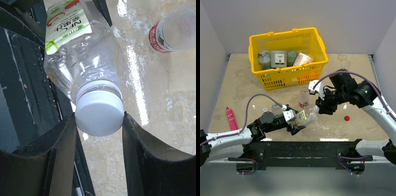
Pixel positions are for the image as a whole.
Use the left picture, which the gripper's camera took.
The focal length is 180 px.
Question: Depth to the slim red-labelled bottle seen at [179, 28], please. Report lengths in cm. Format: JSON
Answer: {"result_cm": 23.2}

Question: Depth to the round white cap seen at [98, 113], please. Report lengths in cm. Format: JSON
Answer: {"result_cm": 13.4}

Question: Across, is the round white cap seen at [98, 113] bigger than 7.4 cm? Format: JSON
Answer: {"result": false}

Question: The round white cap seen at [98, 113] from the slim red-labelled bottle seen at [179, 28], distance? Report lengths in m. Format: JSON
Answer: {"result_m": 0.175}

